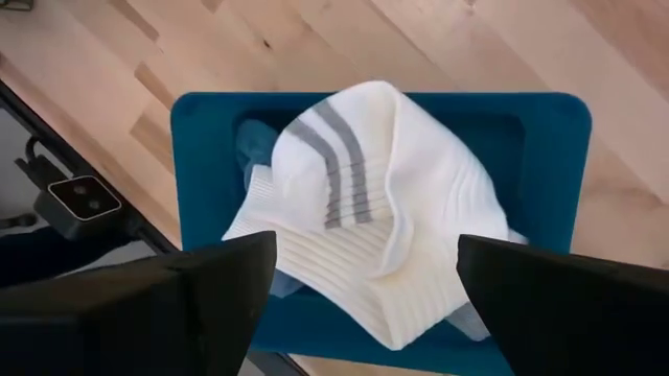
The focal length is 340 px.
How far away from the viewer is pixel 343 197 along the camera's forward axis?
208mm

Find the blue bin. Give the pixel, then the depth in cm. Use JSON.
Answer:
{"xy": [544, 146], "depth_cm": 21.1}

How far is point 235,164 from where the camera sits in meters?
0.28

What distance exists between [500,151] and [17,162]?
403mm

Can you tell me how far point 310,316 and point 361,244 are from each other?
3.92 inches

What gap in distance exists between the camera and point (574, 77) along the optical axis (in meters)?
0.24

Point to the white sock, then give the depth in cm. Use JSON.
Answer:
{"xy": [365, 209], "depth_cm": 21.0}

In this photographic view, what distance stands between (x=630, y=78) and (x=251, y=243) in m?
0.28

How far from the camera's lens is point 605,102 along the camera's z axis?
239mm

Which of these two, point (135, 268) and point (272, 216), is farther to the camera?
point (272, 216)

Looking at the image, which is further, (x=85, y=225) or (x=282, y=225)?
(x=85, y=225)

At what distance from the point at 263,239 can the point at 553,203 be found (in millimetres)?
192

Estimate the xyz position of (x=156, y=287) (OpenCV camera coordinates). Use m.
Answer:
(-0.027, 0.015, 0.052)

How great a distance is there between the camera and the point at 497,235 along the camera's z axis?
203 mm

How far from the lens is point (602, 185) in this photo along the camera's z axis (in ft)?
0.82

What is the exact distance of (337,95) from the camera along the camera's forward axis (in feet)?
0.64

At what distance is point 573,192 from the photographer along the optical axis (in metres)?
0.20

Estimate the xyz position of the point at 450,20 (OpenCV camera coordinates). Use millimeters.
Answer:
(84, -123, 245)

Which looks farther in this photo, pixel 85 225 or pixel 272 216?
pixel 85 225
